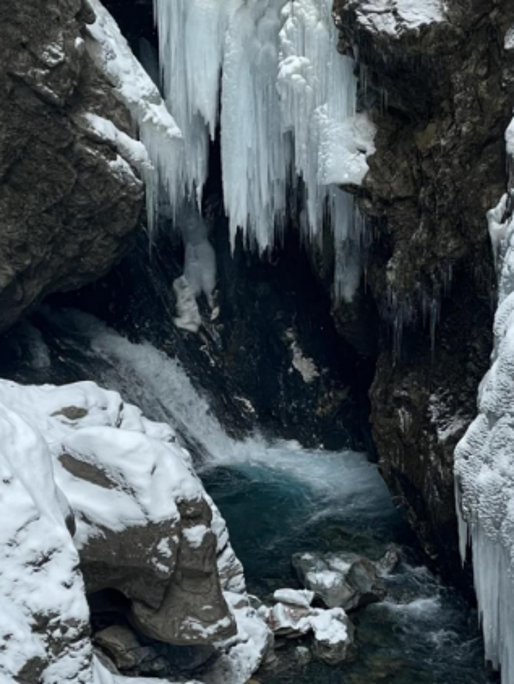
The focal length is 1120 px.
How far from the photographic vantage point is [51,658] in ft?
26.4

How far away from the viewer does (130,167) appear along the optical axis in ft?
48.0

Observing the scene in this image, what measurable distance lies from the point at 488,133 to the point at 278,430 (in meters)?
8.13

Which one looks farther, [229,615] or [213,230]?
[213,230]

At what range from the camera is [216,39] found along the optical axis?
15.7 meters

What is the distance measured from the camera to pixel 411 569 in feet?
47.2

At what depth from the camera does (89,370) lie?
18361mm

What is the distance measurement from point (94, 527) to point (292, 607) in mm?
3298

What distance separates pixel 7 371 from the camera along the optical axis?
17263 millimetres

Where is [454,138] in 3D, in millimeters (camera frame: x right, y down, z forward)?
(2220, -2276, 12699)

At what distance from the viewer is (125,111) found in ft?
47.7

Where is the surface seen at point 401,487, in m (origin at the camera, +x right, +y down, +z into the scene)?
(1.91, 1.92, 14.76)

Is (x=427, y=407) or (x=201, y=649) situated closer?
(x=201, y=649)

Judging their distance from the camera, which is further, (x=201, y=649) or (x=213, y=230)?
(x=213, y=230)

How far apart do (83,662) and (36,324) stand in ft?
35.7

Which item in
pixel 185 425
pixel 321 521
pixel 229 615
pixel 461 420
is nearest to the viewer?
pixel 229 615

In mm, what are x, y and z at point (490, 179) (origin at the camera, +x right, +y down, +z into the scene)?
(2587, -1800, 12505)

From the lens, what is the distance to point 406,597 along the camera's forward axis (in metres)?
13.7

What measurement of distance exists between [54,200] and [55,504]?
6567mm

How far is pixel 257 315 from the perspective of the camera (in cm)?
1930

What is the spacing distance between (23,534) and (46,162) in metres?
7.13

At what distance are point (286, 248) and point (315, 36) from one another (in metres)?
5.05

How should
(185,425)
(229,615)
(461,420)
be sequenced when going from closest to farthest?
(229,615)
(461,420)
(185,425)
